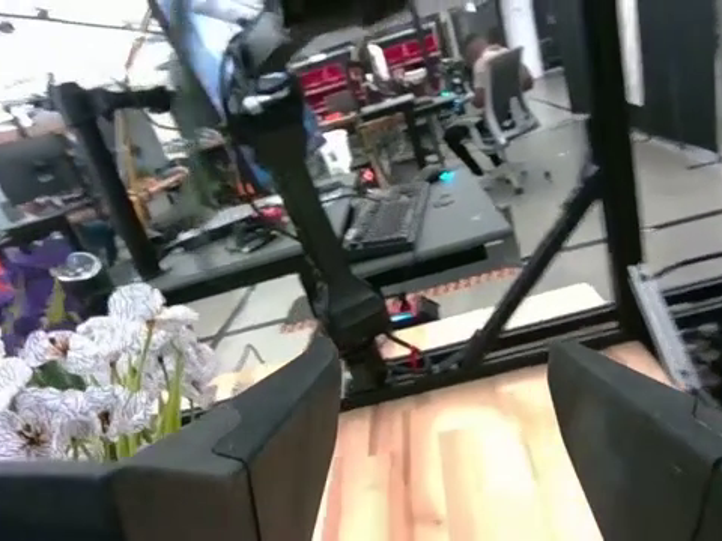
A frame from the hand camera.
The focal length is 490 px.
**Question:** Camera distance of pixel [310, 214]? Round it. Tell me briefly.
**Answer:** Around 0.6 m.

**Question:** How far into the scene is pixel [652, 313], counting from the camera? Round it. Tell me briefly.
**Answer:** 0.5 m, roughly.

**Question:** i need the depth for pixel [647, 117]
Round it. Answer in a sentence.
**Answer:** It's 3.9 m away.

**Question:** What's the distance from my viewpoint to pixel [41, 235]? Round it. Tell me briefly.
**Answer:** Somewhere near 3.7 m.

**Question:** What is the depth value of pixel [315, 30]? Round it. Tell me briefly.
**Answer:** Depth: 0.4 m.

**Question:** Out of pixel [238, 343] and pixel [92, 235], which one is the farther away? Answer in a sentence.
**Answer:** I think pixel [92, 235].

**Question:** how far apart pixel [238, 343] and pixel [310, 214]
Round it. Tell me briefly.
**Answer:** Around 2.5 m, point to point.

